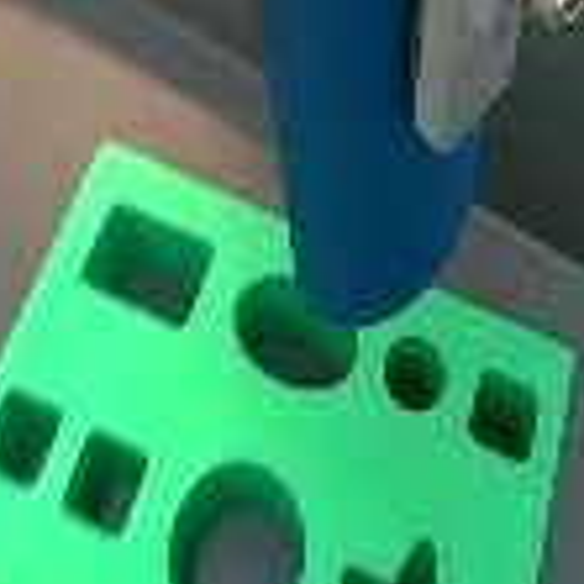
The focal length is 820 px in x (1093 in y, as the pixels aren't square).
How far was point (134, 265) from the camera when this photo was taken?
1.390 feet

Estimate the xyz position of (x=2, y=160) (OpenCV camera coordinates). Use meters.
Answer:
(-0.158, -0.055, 0.453)

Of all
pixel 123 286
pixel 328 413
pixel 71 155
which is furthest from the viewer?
pixel 71 155

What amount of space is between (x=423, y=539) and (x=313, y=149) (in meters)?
0.21

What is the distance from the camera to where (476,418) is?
38.3 cm

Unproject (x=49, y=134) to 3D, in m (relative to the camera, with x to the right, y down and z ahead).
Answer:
(-0.134, -0.067, 0.458)

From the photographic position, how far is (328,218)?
16.1cm

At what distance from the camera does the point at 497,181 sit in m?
0.42

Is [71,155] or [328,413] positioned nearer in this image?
[328,413]

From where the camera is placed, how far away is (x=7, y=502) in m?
0.34

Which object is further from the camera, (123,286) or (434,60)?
(123,286)

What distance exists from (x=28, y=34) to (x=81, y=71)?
41mm

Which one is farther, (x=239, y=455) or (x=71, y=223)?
(x=71, y=223)

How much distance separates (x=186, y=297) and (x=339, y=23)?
0.30m

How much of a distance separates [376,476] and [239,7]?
0.22 m

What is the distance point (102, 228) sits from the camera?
15.05 inches

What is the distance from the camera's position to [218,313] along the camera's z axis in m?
0.36

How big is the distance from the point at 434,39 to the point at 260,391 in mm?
240

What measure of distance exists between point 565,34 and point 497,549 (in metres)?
0.17

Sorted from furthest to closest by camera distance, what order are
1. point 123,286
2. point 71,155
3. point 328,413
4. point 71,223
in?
1. point 71,155
2. point 123,286
3. point 71,223
4. point 328,413

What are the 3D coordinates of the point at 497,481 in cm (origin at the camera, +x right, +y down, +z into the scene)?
(8.4, 5.7, 33.8)

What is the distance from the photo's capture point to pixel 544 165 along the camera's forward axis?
0.40 m

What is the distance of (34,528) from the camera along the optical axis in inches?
13.16
